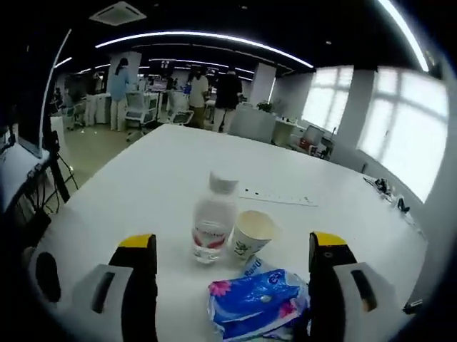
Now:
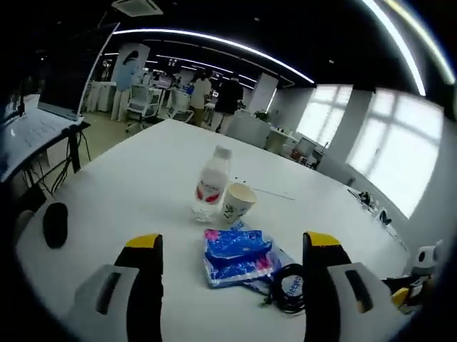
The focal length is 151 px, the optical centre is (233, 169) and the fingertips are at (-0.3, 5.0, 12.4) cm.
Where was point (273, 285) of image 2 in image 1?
[297, 328]
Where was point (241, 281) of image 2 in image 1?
[259, 334]
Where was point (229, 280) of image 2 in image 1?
[244, 336]
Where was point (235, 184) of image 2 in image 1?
[246, 213]
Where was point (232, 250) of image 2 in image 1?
[247, 306]
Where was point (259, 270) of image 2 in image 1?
[282, 318]
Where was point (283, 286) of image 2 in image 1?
[308, 329]
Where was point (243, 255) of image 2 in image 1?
[261, 311]
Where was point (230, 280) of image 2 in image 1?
[246, 336]
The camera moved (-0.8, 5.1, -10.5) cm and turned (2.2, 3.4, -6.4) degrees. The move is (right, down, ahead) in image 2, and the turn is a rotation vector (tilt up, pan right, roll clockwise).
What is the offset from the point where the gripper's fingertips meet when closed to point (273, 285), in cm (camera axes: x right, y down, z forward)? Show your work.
Same point in image 1: (297, 328)
Lens distortion: too large to triangulate
Depth: about 20.4 cm
Right of the camera: about 7.3 cm
Down from the camera: about 20.7 cm
Offset = (right, down, depth) - fingertips = (7.3, 20.7, 20.4) - (-0.3, 5.0, 12.4) = (7.6, 15.7, 8.0) cm
Between the fingers? no
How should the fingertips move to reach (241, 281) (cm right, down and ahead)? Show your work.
Same point in image 1: (259, 334)
Lens distortion: too large to triangulate
Depth: about 20.9 cm
Right of the camera: about 1.5 cm
Down from the camera: about 19.3 cm
Offset = (right, down, depth) - fingertips = (1.5, 19.3, 20.9) - (-0.3, 5.0, 12.4) = (1.8, 14.3, 8.5) cm
Between the fingers? no
